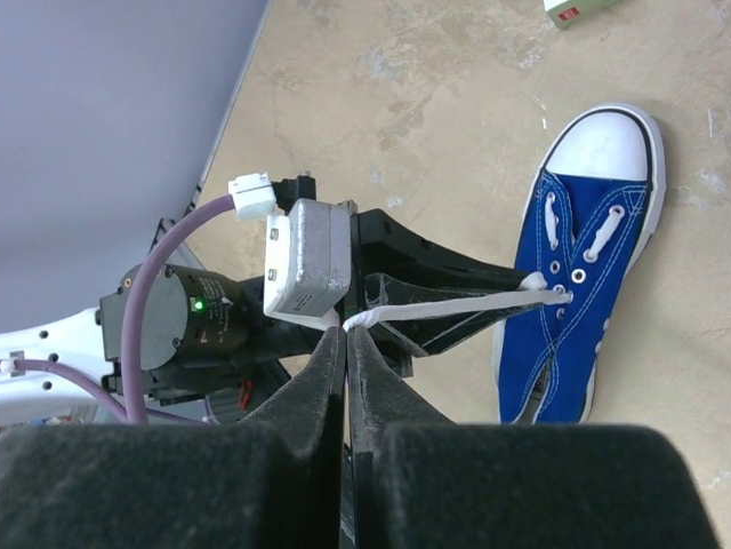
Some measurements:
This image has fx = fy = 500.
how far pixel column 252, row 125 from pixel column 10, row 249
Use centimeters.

Just about 37.9 centimeters.

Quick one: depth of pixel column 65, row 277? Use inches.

29.3 inches, roughly.

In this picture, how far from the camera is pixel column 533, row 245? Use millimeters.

It's roughly 381 millimeters from the lens.

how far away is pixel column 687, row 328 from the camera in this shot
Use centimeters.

It's 34.5 centimeters away.

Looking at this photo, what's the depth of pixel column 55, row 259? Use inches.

Somewhere near 28.3 inches.

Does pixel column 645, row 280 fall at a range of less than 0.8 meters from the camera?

yep

